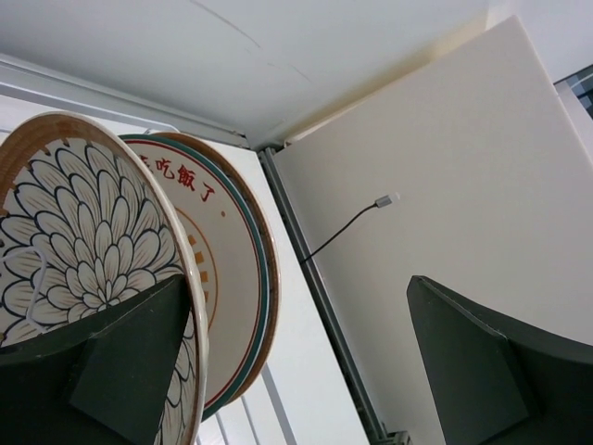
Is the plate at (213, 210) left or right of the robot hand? left
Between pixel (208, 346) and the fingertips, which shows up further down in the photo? pixel (208, 346)
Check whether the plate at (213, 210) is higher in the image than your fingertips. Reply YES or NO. YES
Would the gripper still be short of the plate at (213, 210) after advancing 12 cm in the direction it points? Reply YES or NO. NO
